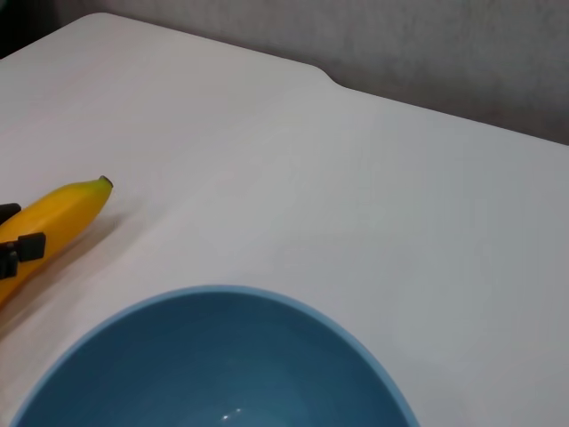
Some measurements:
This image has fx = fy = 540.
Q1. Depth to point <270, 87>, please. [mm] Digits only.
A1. 589

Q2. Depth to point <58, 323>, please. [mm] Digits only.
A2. 383

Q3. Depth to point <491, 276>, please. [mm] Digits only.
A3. 389

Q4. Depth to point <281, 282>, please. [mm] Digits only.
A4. 393

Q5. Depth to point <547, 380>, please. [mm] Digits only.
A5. 331

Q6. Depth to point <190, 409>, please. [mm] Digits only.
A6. 305

